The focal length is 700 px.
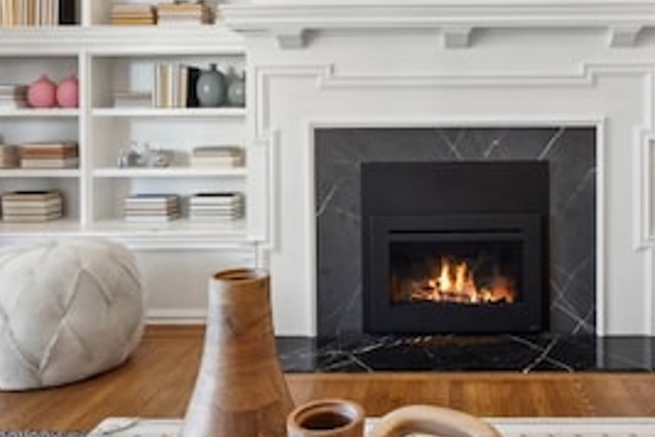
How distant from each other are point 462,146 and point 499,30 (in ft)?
1.73

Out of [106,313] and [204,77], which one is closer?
[106,313]

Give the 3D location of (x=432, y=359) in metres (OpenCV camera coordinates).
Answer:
(0.44, 0.56, 2.88)

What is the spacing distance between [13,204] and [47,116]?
1.52 ft

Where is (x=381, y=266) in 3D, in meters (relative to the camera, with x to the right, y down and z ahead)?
(0.26, 0.20, 3.16)

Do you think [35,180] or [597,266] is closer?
[597,266]

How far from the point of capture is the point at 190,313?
3.58 meters

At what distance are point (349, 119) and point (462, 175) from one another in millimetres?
555

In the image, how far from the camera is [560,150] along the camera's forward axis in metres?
2.94

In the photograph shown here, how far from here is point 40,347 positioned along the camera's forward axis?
9.36 feet

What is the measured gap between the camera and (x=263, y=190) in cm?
316

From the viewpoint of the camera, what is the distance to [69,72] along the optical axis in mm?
3927

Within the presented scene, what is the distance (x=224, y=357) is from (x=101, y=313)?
206 cm

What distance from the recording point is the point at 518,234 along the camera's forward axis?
9.94 feet

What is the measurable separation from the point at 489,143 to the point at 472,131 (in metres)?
0.09

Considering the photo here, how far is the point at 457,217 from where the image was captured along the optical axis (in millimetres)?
3075

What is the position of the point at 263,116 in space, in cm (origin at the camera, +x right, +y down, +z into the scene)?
(-26, -45, 313)

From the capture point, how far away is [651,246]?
114 inches

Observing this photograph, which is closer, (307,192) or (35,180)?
(307,192)

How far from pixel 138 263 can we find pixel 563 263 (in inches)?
75.5

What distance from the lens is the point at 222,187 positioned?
12.7 ft
